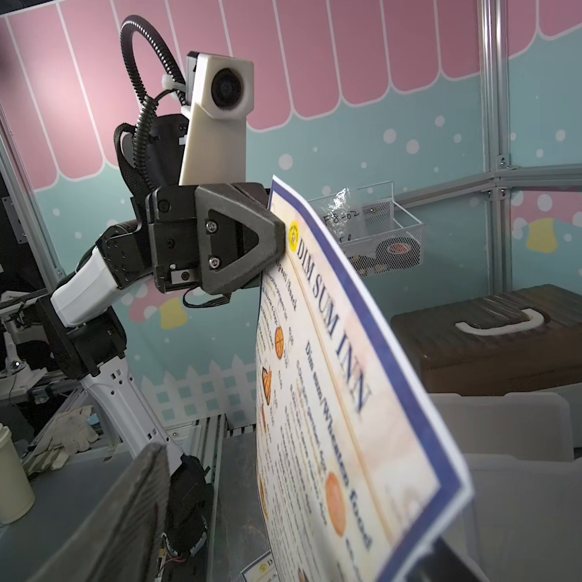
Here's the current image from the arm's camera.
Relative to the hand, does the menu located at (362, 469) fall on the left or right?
right
